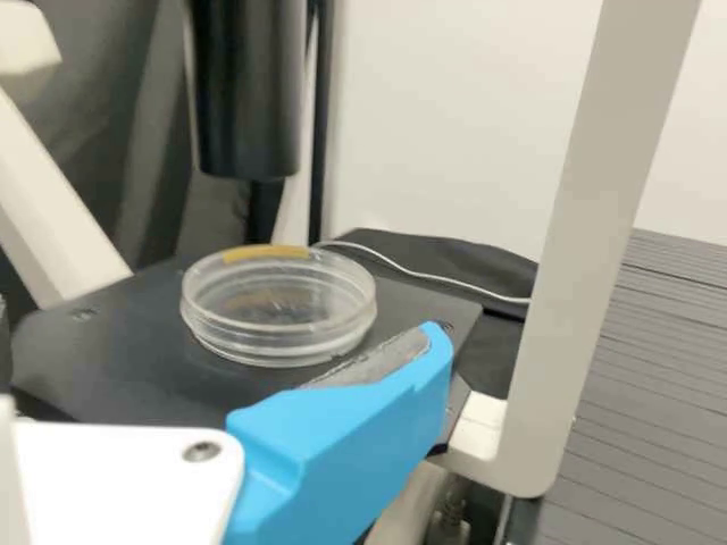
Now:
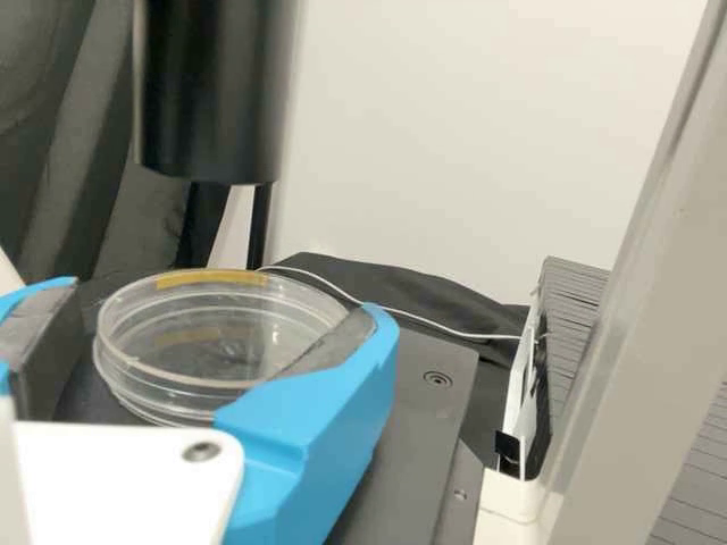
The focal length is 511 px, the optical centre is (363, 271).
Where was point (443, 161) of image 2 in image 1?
[489, 218]
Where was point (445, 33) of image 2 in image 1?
[481, 106]
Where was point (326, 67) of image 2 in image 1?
[378, 144]
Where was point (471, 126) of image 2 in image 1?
[512, 184]
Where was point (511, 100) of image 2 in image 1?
[548, 158]
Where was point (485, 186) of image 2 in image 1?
[531, 238]
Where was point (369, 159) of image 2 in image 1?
[420, 221]
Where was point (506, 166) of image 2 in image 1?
[548, 218]
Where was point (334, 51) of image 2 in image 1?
[384, 130]
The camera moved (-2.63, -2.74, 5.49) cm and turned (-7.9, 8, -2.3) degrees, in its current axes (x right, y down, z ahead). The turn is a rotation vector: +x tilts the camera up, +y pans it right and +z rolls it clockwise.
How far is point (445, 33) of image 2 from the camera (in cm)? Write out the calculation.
Same point in image 1: (481, 106)
Lens distortion: small
With the camera's turn undone = (481, 106) rotated by (7.9, -8, 2.3) degrees = (420, 33)
Parallax in x = 420 - 445 = -25 px
Pixels from centre = 420 - 363 = 57 px
Depth = (focal length * move right - pixels from centre * move ahead) / parallax = (511 * (-2.63) - 57 * 5.49) / (-25) = (-1343.93 - 312.93) / (-25) = -1656.86 / (-25) = 66.3 cm
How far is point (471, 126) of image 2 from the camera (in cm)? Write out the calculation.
Same point in image 1: (512, 184)
Lens distortion: small
With the camera's turn undone = (512, 184) rotated by (7.9, -8, 2.3) degrees = (445, 118)
Parallax in x = 445 - 471 = -26 px
Pixels from centre = 445 - 363 = 82 px
Depth = (focal length * move right - pixels from centre * move ahead) / parallax = (511 * (-2.63) - 82 * 5.49) / (-26) = (-1343.93 - 450.18) / (-26) = -1794.11 / (-26) = 69.0 cm
